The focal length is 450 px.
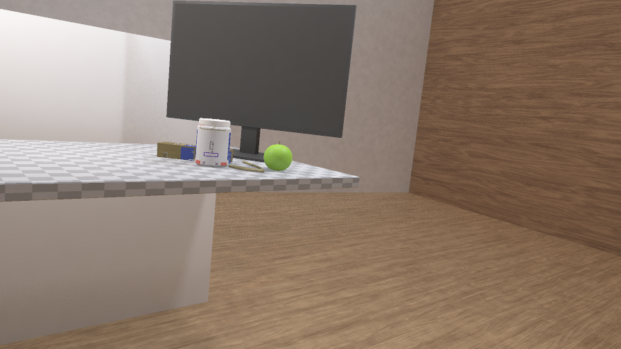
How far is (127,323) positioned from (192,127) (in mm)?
778

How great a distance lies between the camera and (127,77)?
62.20 inches

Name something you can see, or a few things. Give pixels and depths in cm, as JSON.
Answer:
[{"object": "jar", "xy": [213, 142], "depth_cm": 111.3}, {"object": "monitor", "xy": [261, 67], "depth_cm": 139.8}]

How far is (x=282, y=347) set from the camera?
1633 millimetres

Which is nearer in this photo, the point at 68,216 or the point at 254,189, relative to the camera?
the point at 254,189

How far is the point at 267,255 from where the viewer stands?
8.618ft

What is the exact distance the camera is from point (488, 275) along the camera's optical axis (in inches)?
105.28

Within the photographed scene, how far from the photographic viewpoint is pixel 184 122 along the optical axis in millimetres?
1741

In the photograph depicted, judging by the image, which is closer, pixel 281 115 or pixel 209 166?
pixel 209 166

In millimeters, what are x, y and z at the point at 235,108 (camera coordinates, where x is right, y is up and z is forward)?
(-240, 211, 1440)

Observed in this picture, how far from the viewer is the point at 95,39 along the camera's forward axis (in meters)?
1.496

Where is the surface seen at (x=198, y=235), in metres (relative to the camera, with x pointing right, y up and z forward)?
(-0.461, -0.250, 1.861)

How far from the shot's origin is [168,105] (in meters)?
1.519

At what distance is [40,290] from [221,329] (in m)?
0.634

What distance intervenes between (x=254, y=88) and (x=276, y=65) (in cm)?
10.1

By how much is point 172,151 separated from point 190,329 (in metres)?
0.805

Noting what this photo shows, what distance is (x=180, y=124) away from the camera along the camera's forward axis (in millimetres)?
1731

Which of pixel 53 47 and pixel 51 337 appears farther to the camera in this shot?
pixel 51 337
